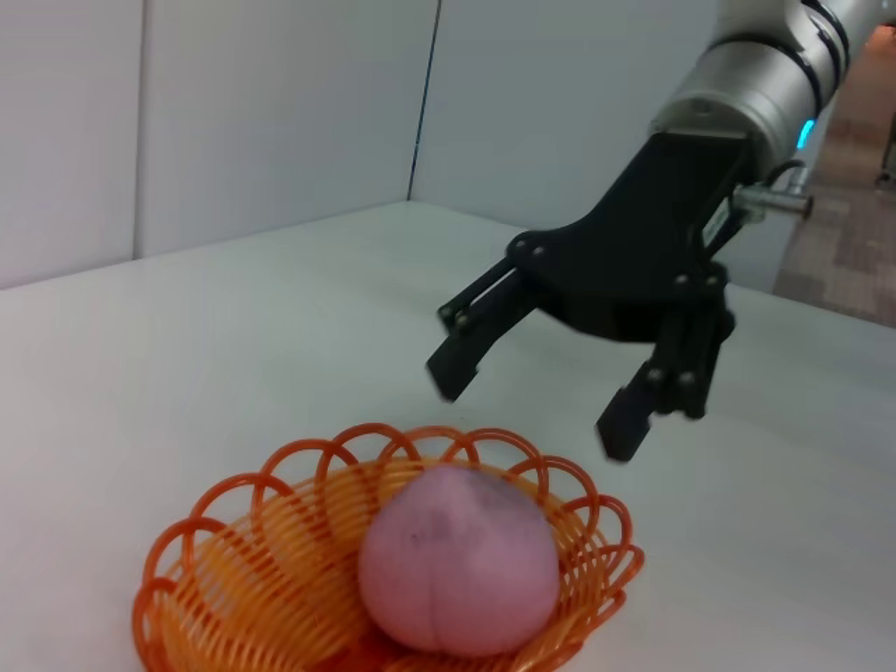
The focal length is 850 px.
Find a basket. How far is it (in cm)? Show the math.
Location: (259, 598)
Endpoints: (153, 548), (637, 548)
Apparent size = 637 - 153 = 484 px
Real size: about 14.6 cm
Depth = focal length * real size / apparent size = 850 * 14.6 / 484 = 25.6 cm
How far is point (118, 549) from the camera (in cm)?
29.6
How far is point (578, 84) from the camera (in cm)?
81.0
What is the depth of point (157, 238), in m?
0.579
